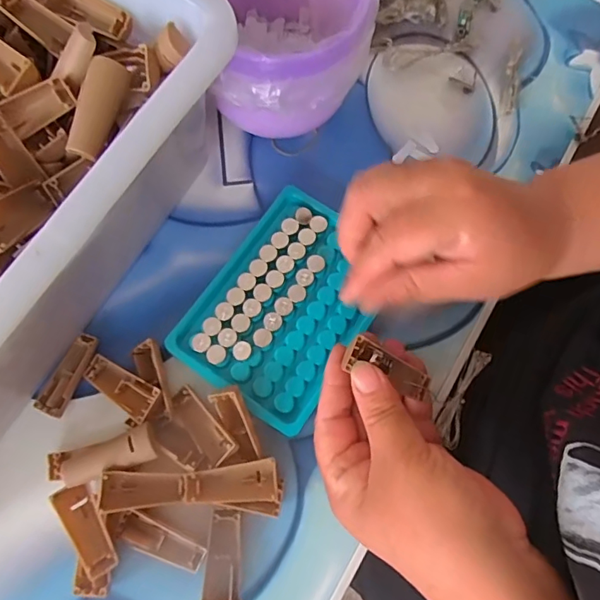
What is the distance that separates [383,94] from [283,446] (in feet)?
0.848

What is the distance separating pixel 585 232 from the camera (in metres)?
0.254

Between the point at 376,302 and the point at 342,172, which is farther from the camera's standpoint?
the point at 342,172

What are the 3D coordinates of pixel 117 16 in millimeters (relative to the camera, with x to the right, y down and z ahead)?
(-100, -156, 265)

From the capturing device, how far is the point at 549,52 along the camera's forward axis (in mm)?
375

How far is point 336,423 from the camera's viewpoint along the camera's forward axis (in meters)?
0.255

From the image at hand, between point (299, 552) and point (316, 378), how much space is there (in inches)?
3.85

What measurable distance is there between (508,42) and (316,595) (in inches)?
15.95

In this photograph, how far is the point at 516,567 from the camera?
0.201 metres

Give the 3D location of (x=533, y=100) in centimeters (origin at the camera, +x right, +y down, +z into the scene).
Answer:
(17.4, -14.9, 36.0)

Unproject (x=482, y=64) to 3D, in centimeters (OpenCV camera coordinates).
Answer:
(13.8, -17.9, 36.7)

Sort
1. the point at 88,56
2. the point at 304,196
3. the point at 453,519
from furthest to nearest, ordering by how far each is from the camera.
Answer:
the point at 304,196
the point at 88,56
the point at 453,519

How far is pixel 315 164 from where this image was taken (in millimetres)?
342

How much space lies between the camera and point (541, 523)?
0.248 meters

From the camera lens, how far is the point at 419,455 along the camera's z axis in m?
0.224

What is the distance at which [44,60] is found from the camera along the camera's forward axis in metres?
0.274

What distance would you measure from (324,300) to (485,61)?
0.755 ft

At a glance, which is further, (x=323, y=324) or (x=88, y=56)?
(x=323, y=324)

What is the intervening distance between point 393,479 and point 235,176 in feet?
0.729

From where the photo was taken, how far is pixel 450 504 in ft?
0.682

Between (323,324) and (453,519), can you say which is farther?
(323,324)

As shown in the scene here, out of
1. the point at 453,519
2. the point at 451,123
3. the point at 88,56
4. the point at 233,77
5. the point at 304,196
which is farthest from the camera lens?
the point at 451,123

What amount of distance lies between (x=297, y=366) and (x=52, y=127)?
0.188m
